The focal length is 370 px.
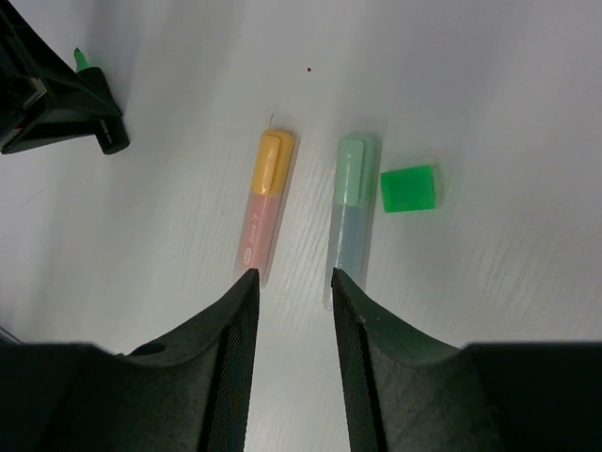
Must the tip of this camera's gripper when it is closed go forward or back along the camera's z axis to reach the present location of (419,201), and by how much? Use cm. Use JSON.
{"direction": "forward", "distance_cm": 7.3}

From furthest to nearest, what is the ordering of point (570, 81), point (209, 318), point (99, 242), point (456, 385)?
point (99, 242) → point (570, 81) → point (209, 318) → point (456, 385)

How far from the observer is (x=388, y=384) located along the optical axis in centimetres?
6.0

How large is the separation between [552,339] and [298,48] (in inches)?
9.58

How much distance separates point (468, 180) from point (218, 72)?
0.645ft

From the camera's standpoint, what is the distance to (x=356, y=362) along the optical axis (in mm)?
91

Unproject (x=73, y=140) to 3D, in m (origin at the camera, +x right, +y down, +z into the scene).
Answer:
(-0.216, -0.082, 0.348)

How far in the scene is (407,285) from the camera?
0.785 feet

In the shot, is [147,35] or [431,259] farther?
[147,35]

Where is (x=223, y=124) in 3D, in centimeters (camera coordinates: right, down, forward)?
(-5.8, -7.9, 28.3)

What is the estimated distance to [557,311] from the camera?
208 millimetres

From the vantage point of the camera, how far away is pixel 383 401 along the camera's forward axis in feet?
0.208

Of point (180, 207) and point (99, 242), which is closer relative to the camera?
point (180, 207)

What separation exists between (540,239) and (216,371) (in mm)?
206

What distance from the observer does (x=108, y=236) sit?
0.341 m

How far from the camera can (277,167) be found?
0.254 m

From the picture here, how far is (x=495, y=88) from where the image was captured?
211 mm

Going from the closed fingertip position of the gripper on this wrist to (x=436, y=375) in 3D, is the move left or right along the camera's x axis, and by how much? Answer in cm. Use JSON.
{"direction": "right", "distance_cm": 1.8}

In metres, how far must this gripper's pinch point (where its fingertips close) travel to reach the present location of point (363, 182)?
0.105

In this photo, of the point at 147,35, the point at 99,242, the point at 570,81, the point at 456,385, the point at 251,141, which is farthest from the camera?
the point at 99,242

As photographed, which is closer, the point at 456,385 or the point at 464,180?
the point at 456,385

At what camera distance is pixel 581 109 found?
196 millimetres

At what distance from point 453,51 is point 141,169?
257 mm

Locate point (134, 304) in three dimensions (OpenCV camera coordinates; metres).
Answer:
(-0.151, 0.071, 0.336)

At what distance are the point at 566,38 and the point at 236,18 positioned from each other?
0.212 m

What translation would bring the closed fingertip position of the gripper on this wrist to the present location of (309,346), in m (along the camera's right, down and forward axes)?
(0.010, 0.067, 0.121)

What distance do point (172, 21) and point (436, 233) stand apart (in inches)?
10.28
